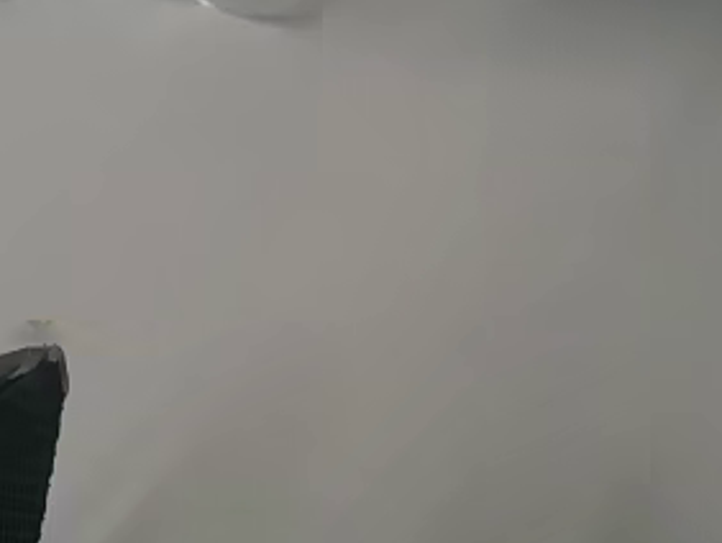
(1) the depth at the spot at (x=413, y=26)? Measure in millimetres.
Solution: Approx. 273 mm
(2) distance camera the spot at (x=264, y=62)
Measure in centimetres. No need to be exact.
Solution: Approx. 27 cm
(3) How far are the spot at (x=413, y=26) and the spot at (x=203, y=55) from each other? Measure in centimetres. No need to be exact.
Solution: Approx. 6 cm
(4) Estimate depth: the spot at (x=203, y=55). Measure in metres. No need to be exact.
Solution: Approx. 0.27 m
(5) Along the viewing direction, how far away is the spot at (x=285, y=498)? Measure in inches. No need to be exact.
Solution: Approx. 7 in
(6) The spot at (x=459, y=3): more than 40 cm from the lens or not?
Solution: Nope
